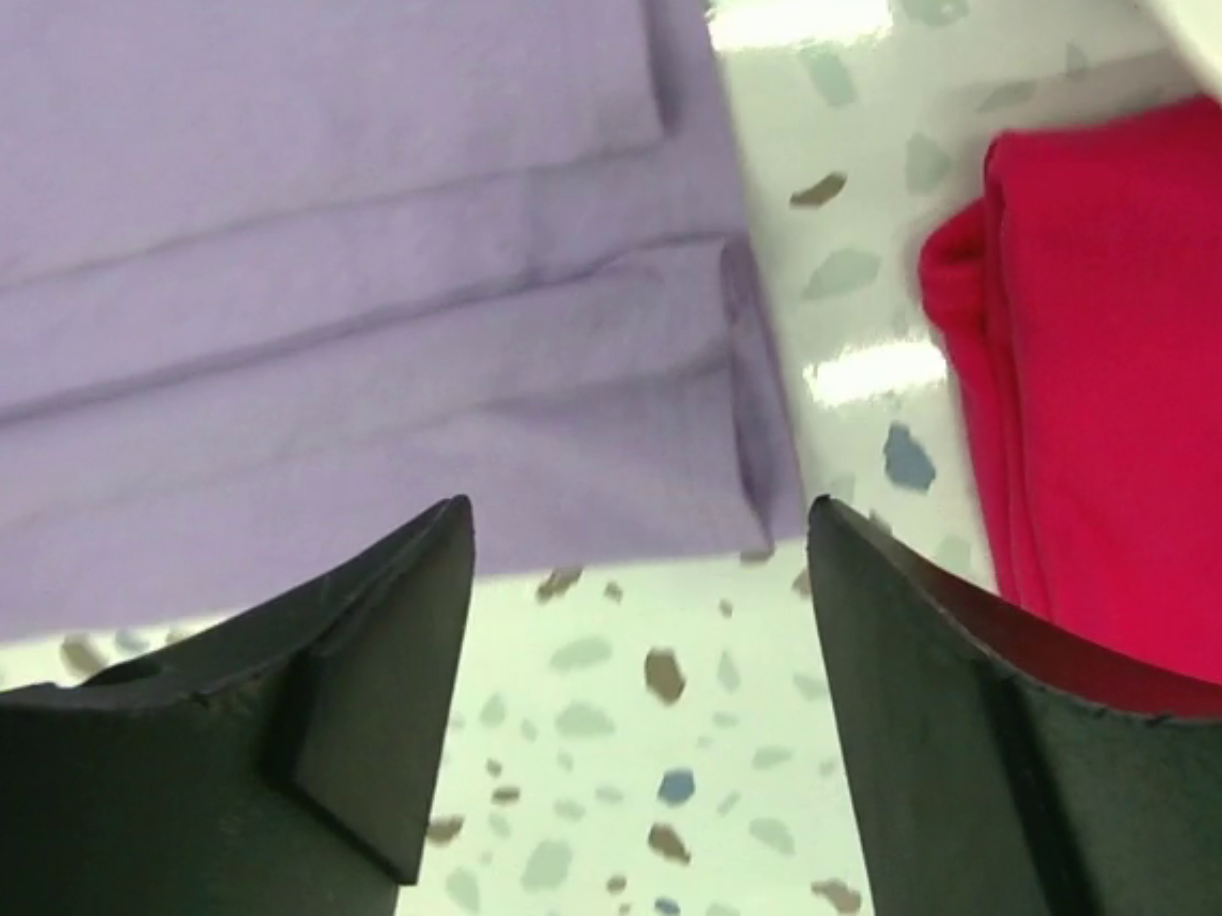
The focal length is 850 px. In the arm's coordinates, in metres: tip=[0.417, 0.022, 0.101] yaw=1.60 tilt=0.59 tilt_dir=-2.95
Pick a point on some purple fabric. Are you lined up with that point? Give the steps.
Purple fabric: pixel (189, 422)
Spot straight below the gripper: (677, 387)
Error right in the picture ≈ -0.148 m
Error up in the picture ≈ -0.016 m
Picture right, in the arm's axes = (cos(yaw), sin(yaw)) = (cos(1.60), sin(1.60)) = (-0.029, 1.000)
Picture up, in the arm's axes = (-sin(yaw), cos(yaw)) = (-1.000, -0.029)
Move = error right * picture right + error up * picture up = -0.148 * (-0.029, 1.000) + (-0.016) * (-1.000, -0.029) = (0.020, -0.148) m
Goal = tip + move = (0.417, 0.022) + (0.020, -0.148) = (0.437, -0.126) m
Length of the move = sqrt(0.020^2 + (-0.148)^2) = 0.149 m
Lined up (within 0.02 m)? 0.149 >= 0.02, so no
